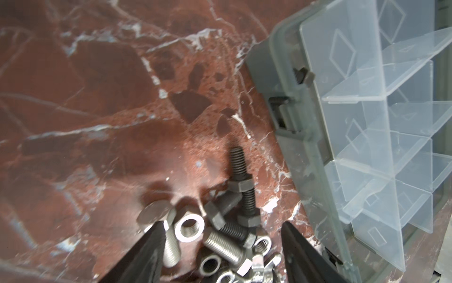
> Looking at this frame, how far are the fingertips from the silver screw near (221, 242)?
Approx. 6.1 cm.
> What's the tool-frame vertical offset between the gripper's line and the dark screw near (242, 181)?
0.1 cm up.
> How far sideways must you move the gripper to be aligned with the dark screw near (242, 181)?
1.5 cm to the right.
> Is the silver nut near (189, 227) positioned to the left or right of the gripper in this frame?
Left.
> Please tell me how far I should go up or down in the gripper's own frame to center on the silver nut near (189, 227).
4.0 cm down.
